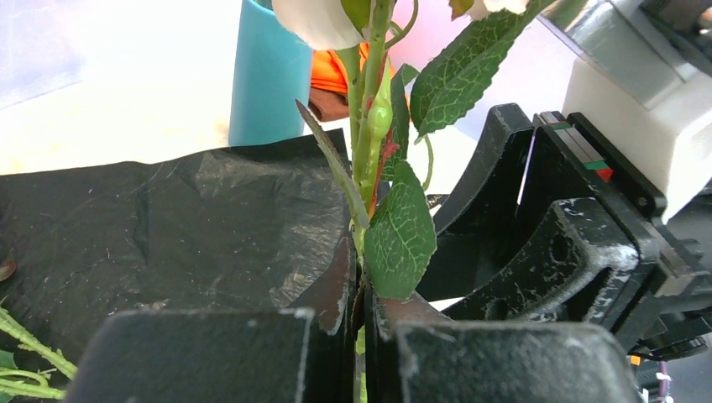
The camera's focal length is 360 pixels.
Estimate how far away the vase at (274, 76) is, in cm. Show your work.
Physical span ~ 8.2 cm
Endpoints: (235, 72), (310, 80)
Apparent span = sqrt((310 - 235)**2 + (80 - 72)**2) = 75 px
Depth = focal length * physical span / apparent span = 360 * 8.2 / 75 = 39.4 cm
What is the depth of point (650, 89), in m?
0.09
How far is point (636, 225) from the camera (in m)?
0.09
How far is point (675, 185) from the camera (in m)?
0.09
